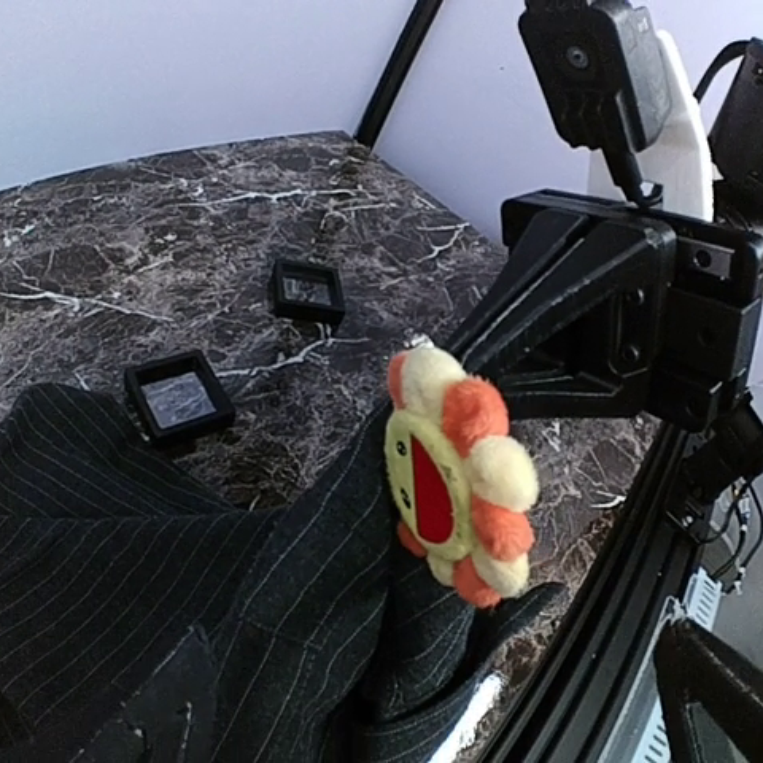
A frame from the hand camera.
Q1. Would you say the small black square box at 305,290 is wider than 100 millimeters? (yes/no)
A1. no

Q2. What is the depth of the small black square box at 305,290 relative to the garment at 112,615, as seen from the camera: closer or farther?
A2. farther

Q3. In relation to the small black square box at 305,290, is the garment at 112,615 right or left in the image?
A3. left

